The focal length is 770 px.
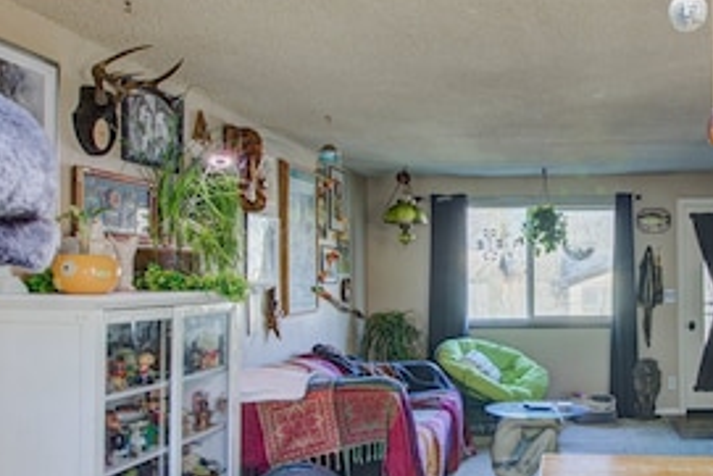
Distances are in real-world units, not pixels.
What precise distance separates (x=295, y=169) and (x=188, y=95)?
1.37m

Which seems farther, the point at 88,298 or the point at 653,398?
the point at 653,398

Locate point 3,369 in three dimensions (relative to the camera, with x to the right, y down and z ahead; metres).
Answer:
(-1.03, 0.42, 2.67)

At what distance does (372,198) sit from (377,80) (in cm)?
350

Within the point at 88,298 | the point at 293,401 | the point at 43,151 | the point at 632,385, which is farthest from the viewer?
the point at 632,385

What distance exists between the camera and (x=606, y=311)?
22.1 ft

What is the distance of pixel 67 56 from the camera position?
312 centimetres

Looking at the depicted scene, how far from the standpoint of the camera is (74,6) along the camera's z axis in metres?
2.85

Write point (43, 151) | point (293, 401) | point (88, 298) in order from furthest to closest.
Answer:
point (293, 401), point (88, 298), point (43, 151)

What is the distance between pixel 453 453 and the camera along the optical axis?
16.0 ft

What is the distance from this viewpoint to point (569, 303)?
6.84 m

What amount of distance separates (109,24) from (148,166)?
2.24ft

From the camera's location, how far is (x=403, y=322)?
6651 millimetres

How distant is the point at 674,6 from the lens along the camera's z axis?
1.51 metres

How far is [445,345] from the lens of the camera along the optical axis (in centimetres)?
627

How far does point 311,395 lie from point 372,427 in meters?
0.33

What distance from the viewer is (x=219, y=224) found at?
3.61 metres

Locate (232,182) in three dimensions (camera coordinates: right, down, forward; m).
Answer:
(-0.51, -0.24, 3.72)

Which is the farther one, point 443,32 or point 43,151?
point 443,32

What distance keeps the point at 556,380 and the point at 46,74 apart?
502 cm

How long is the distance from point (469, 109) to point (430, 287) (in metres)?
3.04

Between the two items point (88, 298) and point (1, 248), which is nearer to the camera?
point (1, 248)

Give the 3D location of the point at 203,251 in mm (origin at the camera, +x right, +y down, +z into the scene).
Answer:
(-608, 67, 3548)
